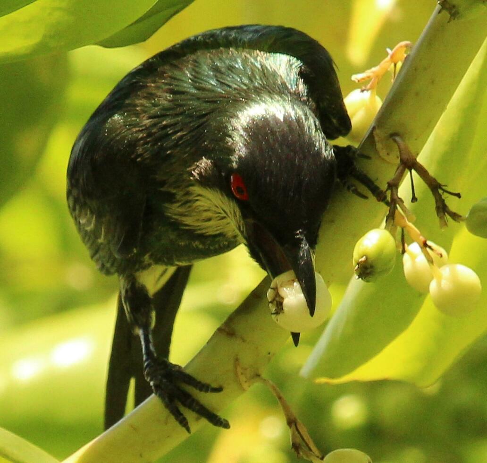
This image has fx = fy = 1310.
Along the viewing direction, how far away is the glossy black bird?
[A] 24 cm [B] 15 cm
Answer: [A] 24 cm
